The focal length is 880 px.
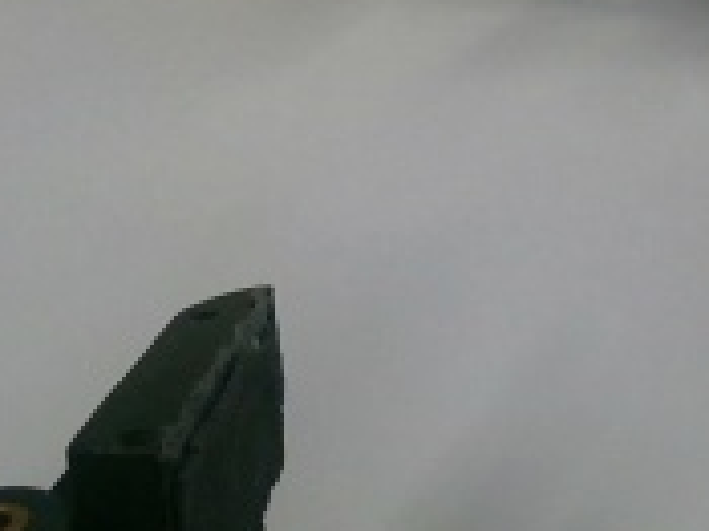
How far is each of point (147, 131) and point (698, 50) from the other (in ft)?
0.595

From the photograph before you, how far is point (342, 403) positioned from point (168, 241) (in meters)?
0.062

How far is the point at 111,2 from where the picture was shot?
0.920ft

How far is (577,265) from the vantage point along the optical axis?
0.226m

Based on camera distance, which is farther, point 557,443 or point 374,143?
point 374,143

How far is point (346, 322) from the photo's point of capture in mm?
210

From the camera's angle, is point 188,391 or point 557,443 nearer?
point 188,391

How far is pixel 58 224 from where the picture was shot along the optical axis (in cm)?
22.4

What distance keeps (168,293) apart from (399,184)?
69 millimetres

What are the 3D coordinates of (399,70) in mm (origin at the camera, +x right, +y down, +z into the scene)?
(14, -59, 271)

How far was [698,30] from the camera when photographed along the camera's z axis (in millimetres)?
297

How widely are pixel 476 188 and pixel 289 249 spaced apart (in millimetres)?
56

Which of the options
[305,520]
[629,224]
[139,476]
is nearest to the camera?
[139,476]

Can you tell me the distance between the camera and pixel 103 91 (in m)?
0.255

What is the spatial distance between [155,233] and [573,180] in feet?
0.375

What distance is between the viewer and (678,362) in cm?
20.8

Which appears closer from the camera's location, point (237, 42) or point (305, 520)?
point (305, 520)

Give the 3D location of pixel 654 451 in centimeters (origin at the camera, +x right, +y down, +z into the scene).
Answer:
(6.9, 4.3, 19.3)

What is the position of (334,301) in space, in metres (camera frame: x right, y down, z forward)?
(-0.004, 0.009, 0.214)

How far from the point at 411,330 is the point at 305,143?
6.7cm

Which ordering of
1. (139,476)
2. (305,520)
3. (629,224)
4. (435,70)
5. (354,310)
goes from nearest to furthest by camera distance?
(139,476)
(305,520)
(354,310)
(629,224)
(435,70)

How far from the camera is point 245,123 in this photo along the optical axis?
9.90 inches

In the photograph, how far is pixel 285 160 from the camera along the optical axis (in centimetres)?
24.3
